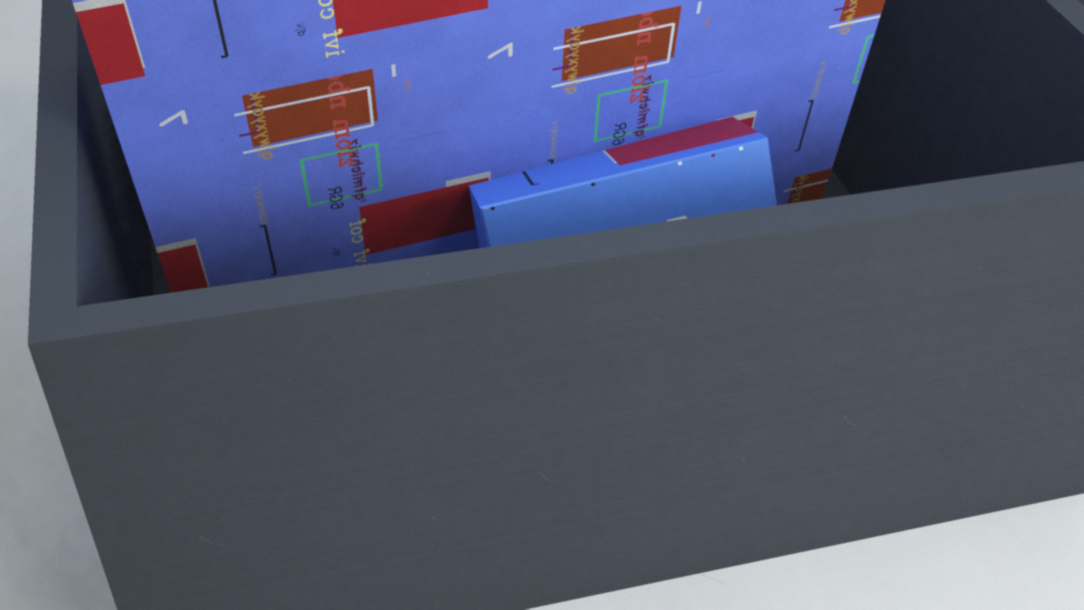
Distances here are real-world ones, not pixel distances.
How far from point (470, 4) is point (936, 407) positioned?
0.22m

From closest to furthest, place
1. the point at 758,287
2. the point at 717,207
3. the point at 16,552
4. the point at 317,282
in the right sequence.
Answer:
the point at 317,282, the point at 758,287, the point at 717,207, the point at 16,552

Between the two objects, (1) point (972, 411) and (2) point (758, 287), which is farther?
(1) point (972, 411)

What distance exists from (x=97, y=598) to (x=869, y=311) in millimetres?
299

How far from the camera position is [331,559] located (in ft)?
1.39

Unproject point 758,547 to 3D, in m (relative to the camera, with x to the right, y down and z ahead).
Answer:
(0.083, 0.094, 0.488)

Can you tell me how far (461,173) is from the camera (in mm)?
456

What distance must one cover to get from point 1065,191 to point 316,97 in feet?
0.78

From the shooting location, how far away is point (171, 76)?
37.9 cm

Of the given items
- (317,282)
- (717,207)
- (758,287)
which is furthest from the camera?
(717,207)

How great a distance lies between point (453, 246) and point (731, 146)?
0.376ft

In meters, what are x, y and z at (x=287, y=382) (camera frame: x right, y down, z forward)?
(-0.073, 0.022, 0.364)

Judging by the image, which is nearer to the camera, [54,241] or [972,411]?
[54,241]

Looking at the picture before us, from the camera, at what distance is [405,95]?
41.7 centimetres

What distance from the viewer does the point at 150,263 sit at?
1.965 ft

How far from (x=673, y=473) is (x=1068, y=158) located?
0.653 ft

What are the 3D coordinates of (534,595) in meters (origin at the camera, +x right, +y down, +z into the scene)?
(-0.003, 0.108, 0.470)

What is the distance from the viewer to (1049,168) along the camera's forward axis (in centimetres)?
40.4

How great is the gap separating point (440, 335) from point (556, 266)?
0.04m

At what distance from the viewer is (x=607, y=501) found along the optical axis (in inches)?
17.42

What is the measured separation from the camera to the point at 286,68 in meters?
0.39

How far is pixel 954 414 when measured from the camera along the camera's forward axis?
462 millimetres
